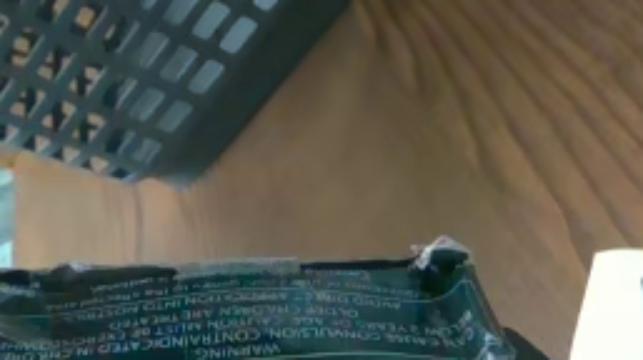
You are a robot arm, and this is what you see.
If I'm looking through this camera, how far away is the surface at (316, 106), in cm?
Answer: 51.2cm
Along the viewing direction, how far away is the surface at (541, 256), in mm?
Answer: 345mm
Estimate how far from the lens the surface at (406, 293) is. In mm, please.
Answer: 84mm
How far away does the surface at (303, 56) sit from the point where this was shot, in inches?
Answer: 21.4in
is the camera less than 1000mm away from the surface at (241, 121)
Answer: yes
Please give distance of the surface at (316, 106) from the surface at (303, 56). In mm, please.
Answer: 48mm
